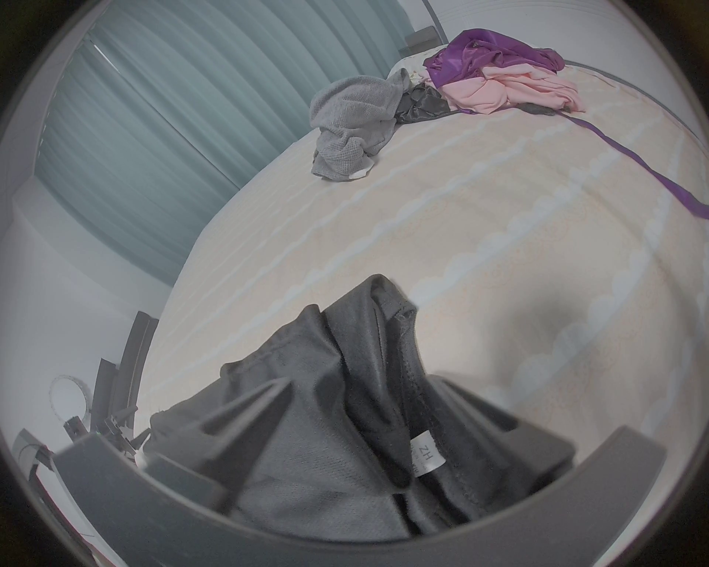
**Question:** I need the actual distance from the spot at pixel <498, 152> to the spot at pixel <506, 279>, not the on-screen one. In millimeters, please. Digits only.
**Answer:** 153

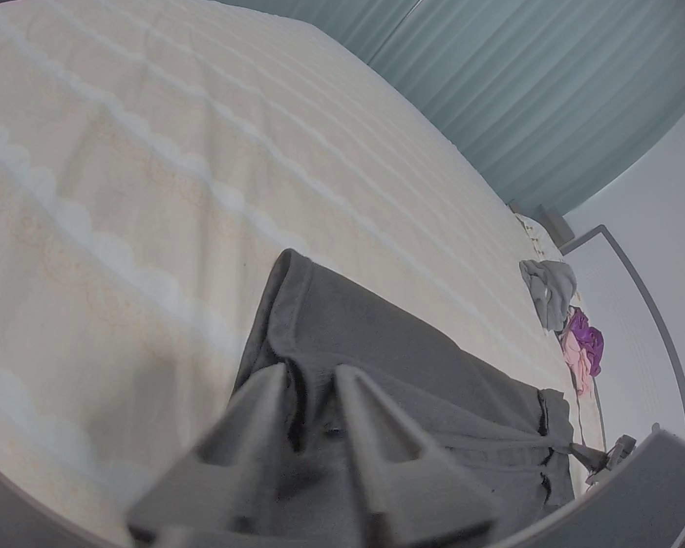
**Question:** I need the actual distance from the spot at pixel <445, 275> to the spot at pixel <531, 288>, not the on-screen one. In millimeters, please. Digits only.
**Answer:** 485

